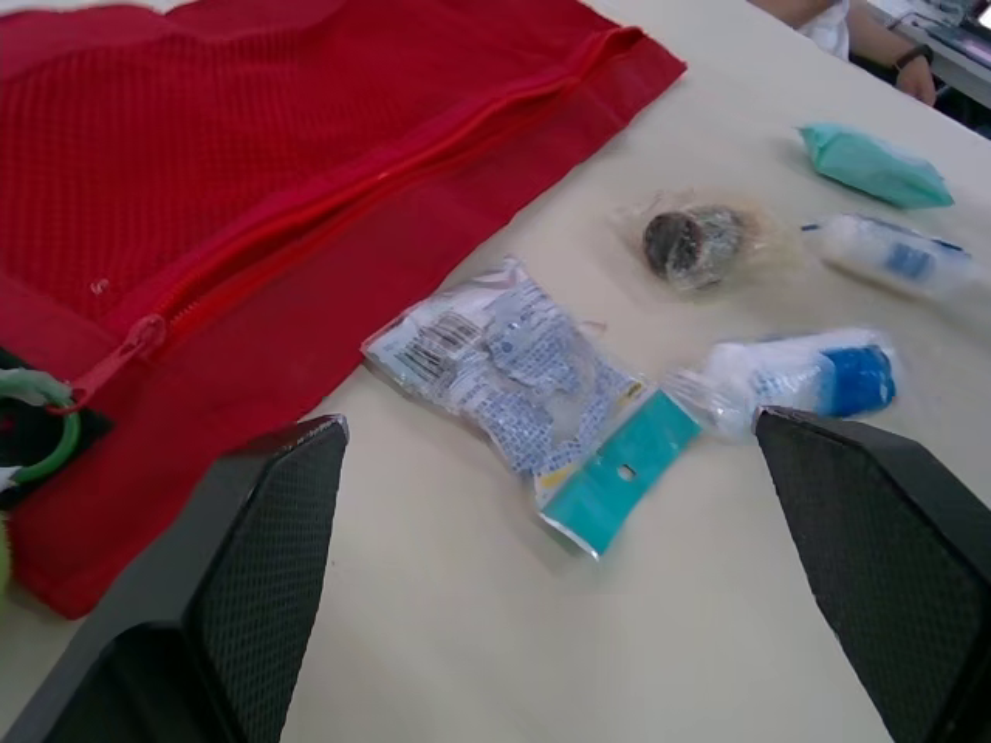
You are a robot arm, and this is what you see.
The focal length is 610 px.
<question>Compared with 0.063m, is the teal packet at [847, 155] narrower? Answer yes or no.</question>
<answer>yes</answer>
<question>Where is the teal packet at [847, 155] relative to the red pouch at [239, 178] in the image, left or right?</question>
<answer>right</answer>
<question>The teal packet at [847, 155] is the target. Does the red pouch at [239, 178] need to go farther from the camera or closer to it to reach it? Answer with one word.</question>
<answer>farther</answer>
